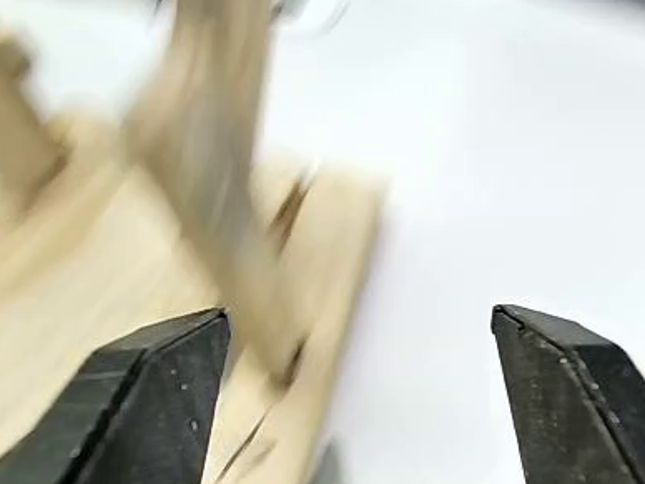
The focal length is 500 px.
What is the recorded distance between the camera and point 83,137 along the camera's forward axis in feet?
0.888

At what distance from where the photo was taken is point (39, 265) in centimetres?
22.6

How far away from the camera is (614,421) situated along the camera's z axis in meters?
0.058

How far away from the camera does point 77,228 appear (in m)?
0.236

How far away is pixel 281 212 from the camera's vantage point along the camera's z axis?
24.3 centimetres

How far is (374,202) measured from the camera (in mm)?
252

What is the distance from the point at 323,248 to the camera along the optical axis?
0.759 feet

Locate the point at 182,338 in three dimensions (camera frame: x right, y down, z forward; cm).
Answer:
(-2.2, 1.5, 8.0)

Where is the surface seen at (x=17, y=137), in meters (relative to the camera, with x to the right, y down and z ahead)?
(-0.135, -0.045, 0.238)

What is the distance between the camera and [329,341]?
0.656ft

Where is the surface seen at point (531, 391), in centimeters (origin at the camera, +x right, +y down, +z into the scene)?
(3.3, 2.4, 7.6)

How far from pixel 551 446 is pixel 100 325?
18.7 centimetres

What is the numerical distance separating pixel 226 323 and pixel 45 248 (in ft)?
0.556

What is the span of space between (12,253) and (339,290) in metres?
0.145

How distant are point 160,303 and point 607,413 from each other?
186mm

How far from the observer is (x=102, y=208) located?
9.52 inches
